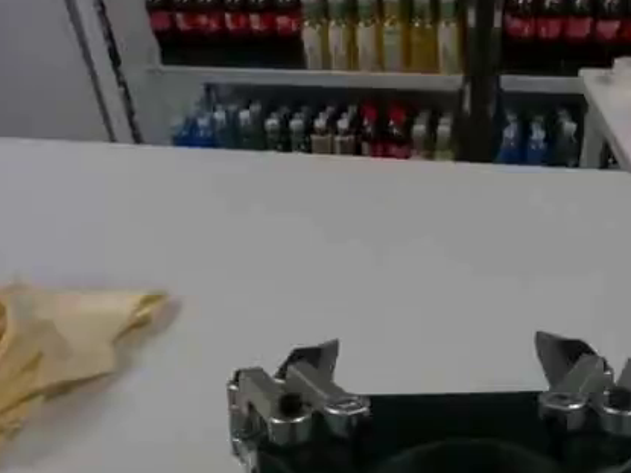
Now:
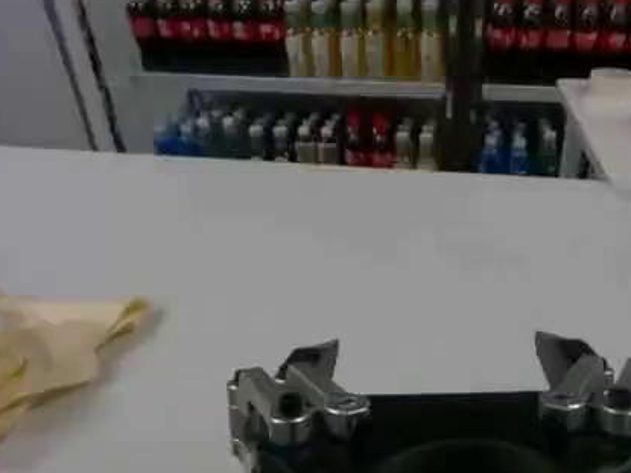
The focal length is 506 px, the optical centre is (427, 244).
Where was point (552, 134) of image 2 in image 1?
[572, 126]
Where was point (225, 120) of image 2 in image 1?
[242, 114]
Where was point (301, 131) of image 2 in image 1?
[318, 124]
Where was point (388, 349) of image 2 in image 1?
[408, 344]
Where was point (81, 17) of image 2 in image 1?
[100, 12]
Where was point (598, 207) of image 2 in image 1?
[624, 199]
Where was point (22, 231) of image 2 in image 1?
[39, 223]
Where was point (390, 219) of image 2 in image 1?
[408, 211]
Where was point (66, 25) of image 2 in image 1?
[86, 20]
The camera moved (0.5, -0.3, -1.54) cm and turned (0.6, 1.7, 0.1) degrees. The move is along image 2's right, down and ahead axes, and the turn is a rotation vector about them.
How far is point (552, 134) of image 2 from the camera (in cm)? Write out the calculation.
Same point in image 1: (572, 126)
Lens distortion: small
With the camera's turn undone = (572, 126) rotated by (-0.6, -1.7, -0.1) degrees = (555, 132)
Disparity in x = 555 - 552 = 3 px, too small to triangulate
Depth by eye ~ 138.4 cm
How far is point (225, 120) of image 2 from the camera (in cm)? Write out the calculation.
Same point in image 1: (242, 114)
Lens distortion: small
With the camera's turn undone = (242, 114) rotated by (-0.6, -1.7, -0.1) degrees = (225, 119)
Disparity in y = 119 - 120 = -1 px, too small to triangulate
Depth by eye ~ 145.3 cm
